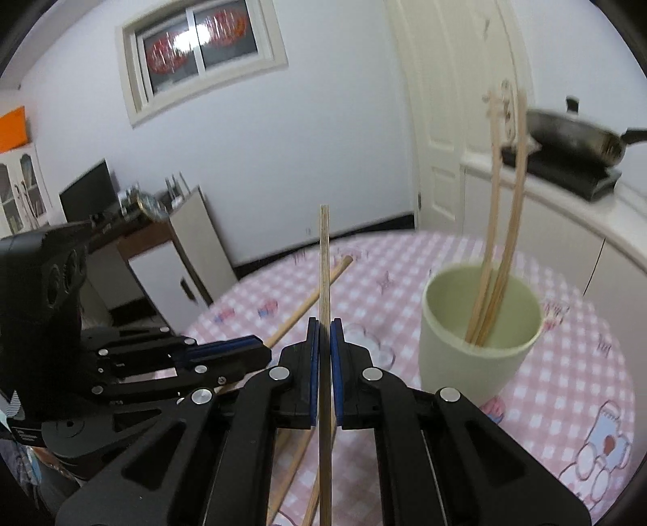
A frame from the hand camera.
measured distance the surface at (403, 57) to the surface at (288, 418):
1663 mm
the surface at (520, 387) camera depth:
145 mm
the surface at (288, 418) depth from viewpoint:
64 mm
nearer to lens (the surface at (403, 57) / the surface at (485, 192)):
The surface at (485, 192)
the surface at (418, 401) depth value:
68 mm
